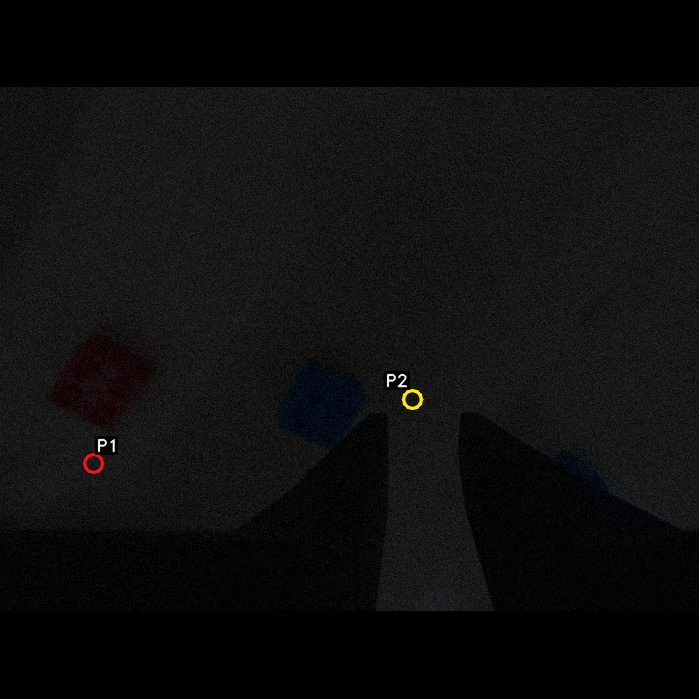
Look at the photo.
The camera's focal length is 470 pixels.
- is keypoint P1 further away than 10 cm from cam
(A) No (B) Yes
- B
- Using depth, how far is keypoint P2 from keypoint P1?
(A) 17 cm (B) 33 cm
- A
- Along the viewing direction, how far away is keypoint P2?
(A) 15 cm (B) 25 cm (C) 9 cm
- B
